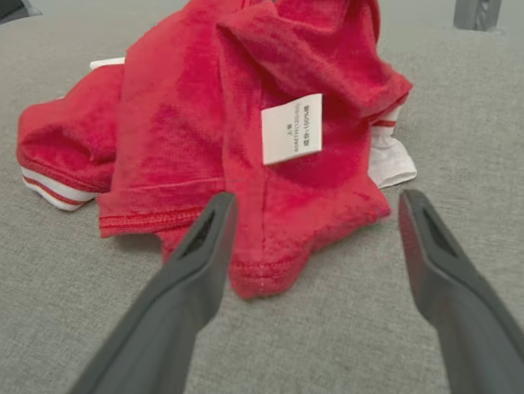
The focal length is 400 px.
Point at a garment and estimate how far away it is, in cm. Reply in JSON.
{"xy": [145, 141], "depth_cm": 18.6}
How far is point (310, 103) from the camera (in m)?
0.165
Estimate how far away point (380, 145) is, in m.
0.224
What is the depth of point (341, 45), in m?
0.173
